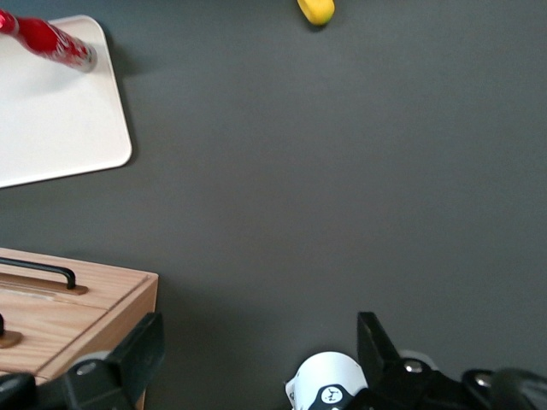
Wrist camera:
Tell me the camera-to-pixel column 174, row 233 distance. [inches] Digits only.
25.4
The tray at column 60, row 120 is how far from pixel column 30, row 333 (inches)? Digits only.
15.3
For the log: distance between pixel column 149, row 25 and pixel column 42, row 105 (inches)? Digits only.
9.8
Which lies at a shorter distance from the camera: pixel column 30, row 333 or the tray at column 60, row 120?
pixel column 30, row 333
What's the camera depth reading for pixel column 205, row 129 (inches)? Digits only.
24.1
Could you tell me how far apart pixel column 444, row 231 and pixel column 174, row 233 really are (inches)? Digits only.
20.9
